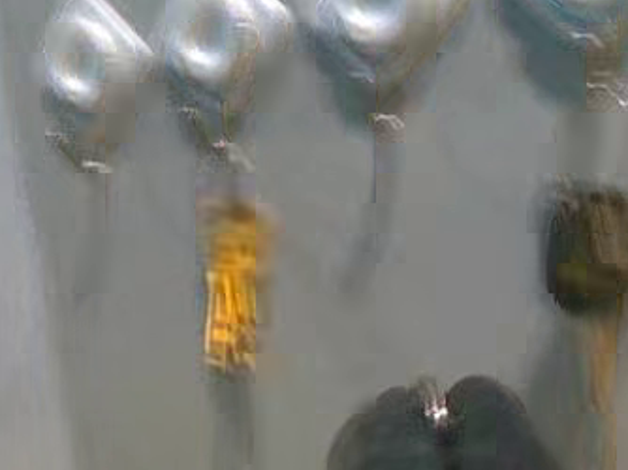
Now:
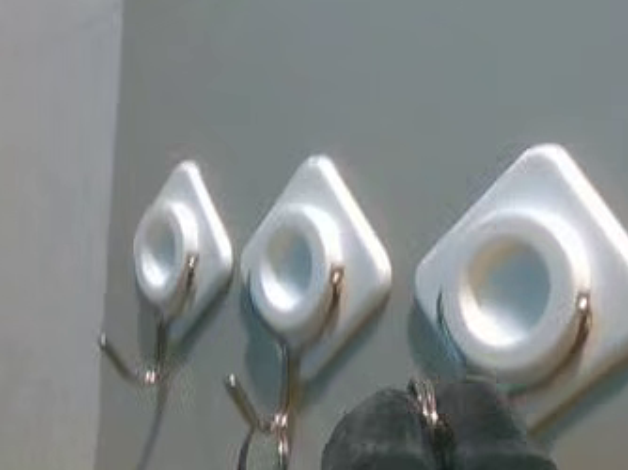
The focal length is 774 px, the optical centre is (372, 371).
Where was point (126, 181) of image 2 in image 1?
[10, 23]
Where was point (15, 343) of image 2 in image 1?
out of view
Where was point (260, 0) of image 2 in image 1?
out of view
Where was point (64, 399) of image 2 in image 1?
out of view
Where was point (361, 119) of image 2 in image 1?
out of view
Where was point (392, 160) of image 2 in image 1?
out of view
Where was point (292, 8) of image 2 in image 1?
out of view
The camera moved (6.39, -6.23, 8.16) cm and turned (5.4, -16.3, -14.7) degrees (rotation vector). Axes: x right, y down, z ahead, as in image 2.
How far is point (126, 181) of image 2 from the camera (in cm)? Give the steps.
In image 1: (10, 23)
Lens distortion: small
Without the rotation = (10, 23) rotated by (-5.4, 16.3, 14.7) degrees = (337, 83)
Parallax in x = 337 − 126 = 211 px
Pixels from centre = 337 − 372 = -35 px
Depth = (focal length × move right − pixels from centre × move ahead) ÷ parallax = (774 × 6.39 − (-35) × 8.16) ÷ 211 = (4945.86 − (-285.6)) ÷ 211 = 5231.46 ÷ 211 = 24.8 cm
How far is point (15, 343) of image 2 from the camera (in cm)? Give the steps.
In image 1: out of view, so can't triangulate
Estimated depth ≈ 33.0 cm
